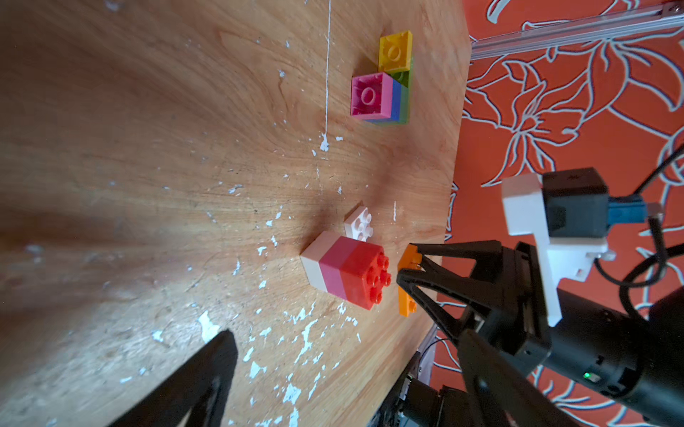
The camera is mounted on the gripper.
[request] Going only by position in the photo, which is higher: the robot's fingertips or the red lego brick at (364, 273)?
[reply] the red lego brick at (364, 273)
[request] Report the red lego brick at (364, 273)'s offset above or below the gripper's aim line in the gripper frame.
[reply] 0.8 inches down
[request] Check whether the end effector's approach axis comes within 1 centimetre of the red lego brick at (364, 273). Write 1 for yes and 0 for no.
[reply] 0
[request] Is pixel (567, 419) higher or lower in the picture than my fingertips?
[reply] lower
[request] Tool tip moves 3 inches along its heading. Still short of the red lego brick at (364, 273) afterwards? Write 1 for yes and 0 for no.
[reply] 0
